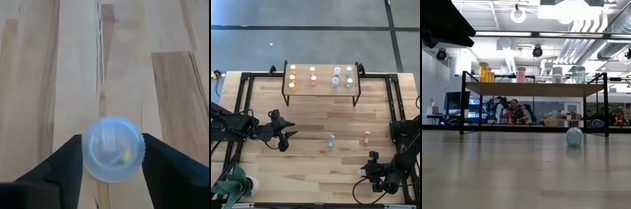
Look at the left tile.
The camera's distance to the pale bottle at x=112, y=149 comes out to 9 cm.
